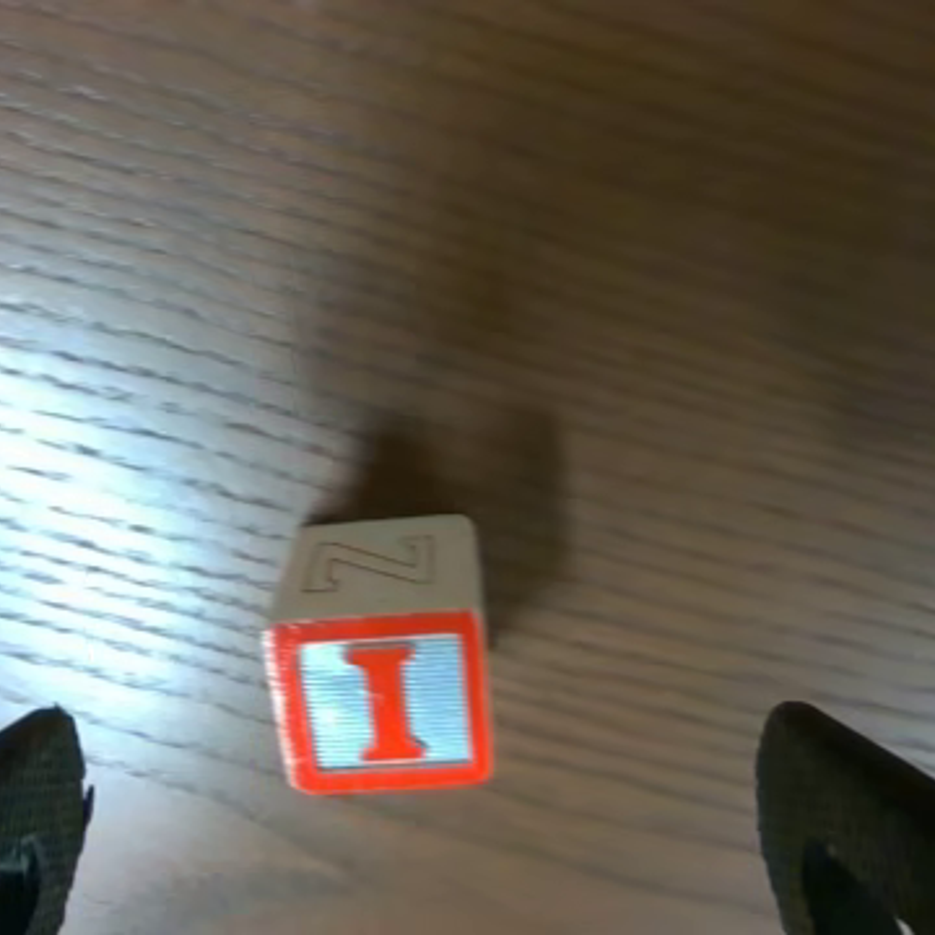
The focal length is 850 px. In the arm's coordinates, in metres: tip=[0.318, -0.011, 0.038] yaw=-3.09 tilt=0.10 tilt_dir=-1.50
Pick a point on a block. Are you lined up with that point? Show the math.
Block: at (377, 673)
Where the gripper would land: (408, 661)
Error right in the image ≈ -0.004 m
Error up in the image ≈ -0.002 m
Image right, in the arm's axes = (cos(yaw), sin(yaw)) = (cos(-3.09), sin(-3.09)) = (-0.999, -0.052)
Image up, in the arm's axes = (-sin(yaw), cos(yaw)) = (0.052, -0.999)
Move = error right × image right + error up × image up = -0.004 × (-0.999, -0.052) + (-0.002) × (0.052, -0.999) = (0.004, 0.002) m
Target = tip + move = (0.318, -0.011) + (0.004, 0.002) = (0.322, -0.009) m
Distance to move = √(0.004² + 0.002²) = 0.004 m
Lined up (within 0.02 m)? 0.004 < 0.02, so yes
